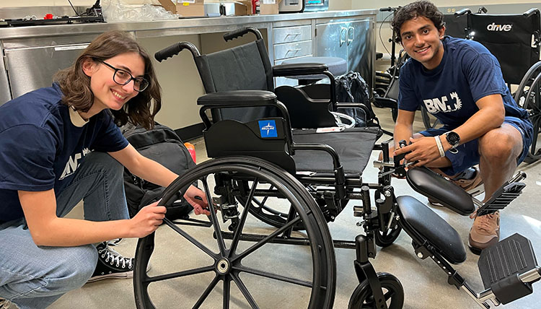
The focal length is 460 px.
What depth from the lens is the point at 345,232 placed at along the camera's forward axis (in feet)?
6.74

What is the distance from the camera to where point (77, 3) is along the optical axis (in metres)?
2.81

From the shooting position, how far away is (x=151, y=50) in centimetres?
322

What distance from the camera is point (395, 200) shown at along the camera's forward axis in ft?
4.93

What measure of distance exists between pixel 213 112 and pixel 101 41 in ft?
1.54

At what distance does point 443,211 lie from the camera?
2207 millimetres

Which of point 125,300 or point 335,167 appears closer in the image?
point 335,167

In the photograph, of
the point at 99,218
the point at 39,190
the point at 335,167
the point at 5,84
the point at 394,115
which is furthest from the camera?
the point at 394,115

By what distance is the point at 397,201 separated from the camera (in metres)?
1.49

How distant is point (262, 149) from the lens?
142cm

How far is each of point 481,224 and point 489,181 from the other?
0.19 metres

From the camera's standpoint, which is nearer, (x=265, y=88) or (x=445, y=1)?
(x=265, y=88)

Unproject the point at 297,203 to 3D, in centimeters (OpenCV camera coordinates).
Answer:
(7, 14, 125)

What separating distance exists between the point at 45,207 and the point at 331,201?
2.75 ft

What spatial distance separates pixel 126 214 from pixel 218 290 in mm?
444

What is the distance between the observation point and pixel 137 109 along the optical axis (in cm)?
150

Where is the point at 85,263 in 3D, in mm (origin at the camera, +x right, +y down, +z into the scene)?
(-525, 308, 1297)

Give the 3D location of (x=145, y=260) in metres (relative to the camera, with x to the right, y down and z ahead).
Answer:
(-0.39, 0.33, 1.41)

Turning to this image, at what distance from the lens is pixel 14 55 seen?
2006 millimetres

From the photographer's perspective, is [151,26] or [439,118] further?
[151,26]

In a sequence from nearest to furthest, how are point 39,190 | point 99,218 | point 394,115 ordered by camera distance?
1. point 39,190
2. point 99,218
3. point 394,115

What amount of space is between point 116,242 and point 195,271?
2.78 feet

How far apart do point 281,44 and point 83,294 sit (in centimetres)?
229
